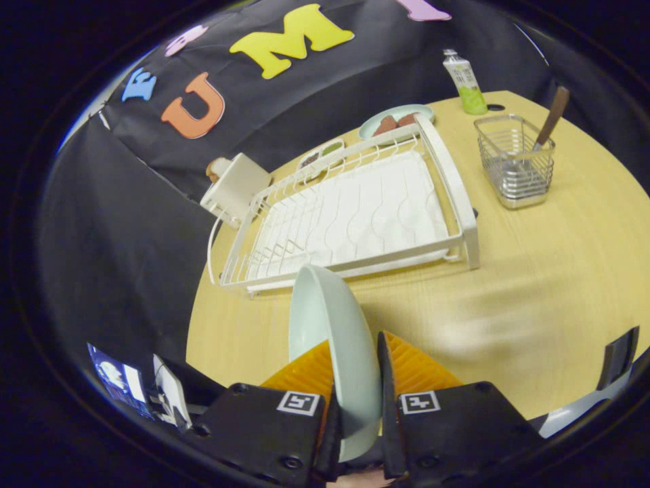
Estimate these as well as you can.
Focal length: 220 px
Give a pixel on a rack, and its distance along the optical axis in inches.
column 351, row 217, 14.4 in
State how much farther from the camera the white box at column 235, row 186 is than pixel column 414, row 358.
About 17.6 in
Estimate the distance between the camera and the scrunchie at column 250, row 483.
I'd need a view that shows the scrunchie, and this one doesn't.
